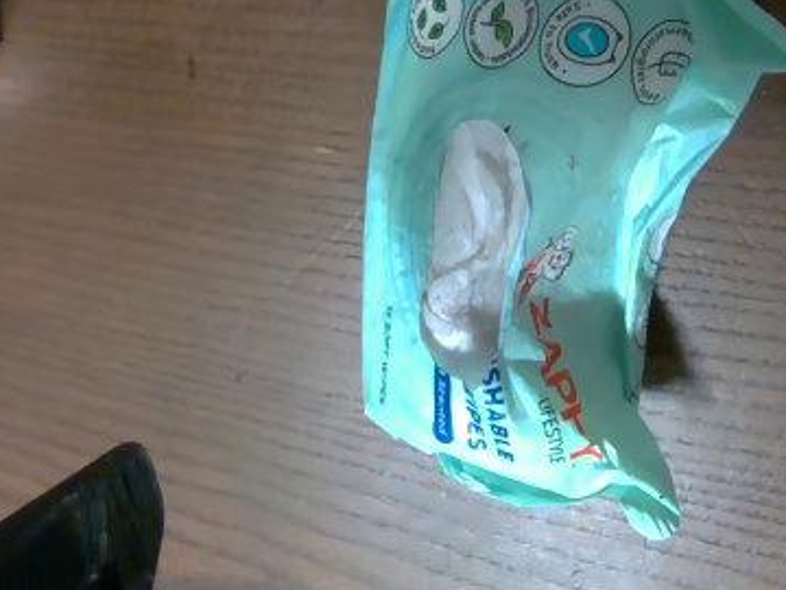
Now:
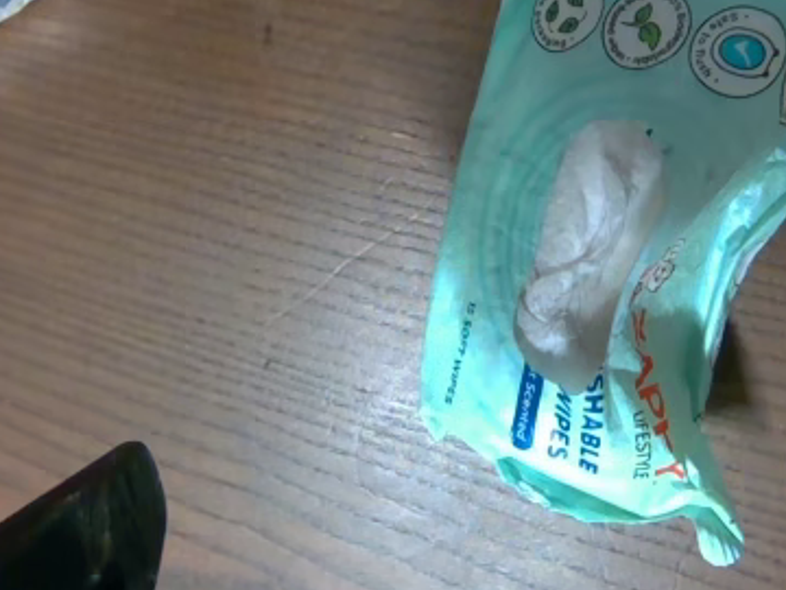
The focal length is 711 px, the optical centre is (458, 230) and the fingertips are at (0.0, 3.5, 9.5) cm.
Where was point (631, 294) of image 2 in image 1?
[518, 286]
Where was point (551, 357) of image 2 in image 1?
[457, 353]
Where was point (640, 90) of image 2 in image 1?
[500, 88]
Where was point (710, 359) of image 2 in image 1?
[636, 337]
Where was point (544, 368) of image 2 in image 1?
[450, 364]
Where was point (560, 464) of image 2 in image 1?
[482, 455]
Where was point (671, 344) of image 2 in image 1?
[590, 327]
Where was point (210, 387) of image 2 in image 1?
[192, 404]
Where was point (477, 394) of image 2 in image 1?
[402, 393]
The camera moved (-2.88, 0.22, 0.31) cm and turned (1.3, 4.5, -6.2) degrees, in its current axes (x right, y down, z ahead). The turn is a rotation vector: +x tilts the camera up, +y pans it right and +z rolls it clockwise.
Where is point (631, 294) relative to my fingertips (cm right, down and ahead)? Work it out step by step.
Same point in image 1: (518, 286)
Lens distortion: small
Corrected for the turn = (518, 286) rotated by (-1.3, -4.5, 6.2) degrees = (455, 305)
Parallax in x = 455 - 631 = -176 px
Pixels from centre = 455 - 458 = -3 px
Depth = (focal length * move right - pixels from centre * move ahead) / parallax = (711 * (-2.88) - (-3) * 0.31) / (-176) = (-2047.68 - (-0.93)) / (-176) = -2046.75 / (-176) = 11.6 cm
Right of the camera = (x - centre x) * depth / focal length = (631 - 458) * 11.6 / 711 = 2.8 cm
Down from the camera = (y - centre y) * depth / focal length = (294 - 230) * 11.6 / 711 = 1.0 cm
From the fingertips = (right, down, depth) - fingertips = (2.8, 1.0, 11.6) - (0.0, 3.5, 9.5) = (2.8, -2.5, 2.1) cm
If I closed now, would that point be between the fingertips? no
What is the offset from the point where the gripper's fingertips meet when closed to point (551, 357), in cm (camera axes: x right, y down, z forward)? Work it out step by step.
Same point in image 1: (457, 353)
Lens distortion: small
Corrected for the turn = (457, 353) rotated by (-1.3, -4.5, 6.2) degrees = (387, 366)
Parallax in x = 387 - 551 = -164 px
Pixels from centre = 387 - 458 = -71 px
Depth = (focal length * move right - pixels from centre * move ahead) / parallax = (711 * (-2.88) - (-71) * 0.31) / (-164) = (-2047.68 - (-22.01)) / (-164) = -2025.67 / (-164) = 12.4 cm
Right of the camera = (x - centre x) * depth / focal length = (551 - 458) * 12.4 / 711 = 1.6 cm
Down from the camera = (y - centre y) * depth / focal length = (357 - 230) * 12.4 / 711 = 2.2 cm
From the fingertips = (right, down, depth) - fingertips = (1.6, 2.2, 12.4) - (0.0, 3.5, 9.5) = (1.6, -1.3, 2.9) cm
If I closed now, would that point be between the fingertips? no
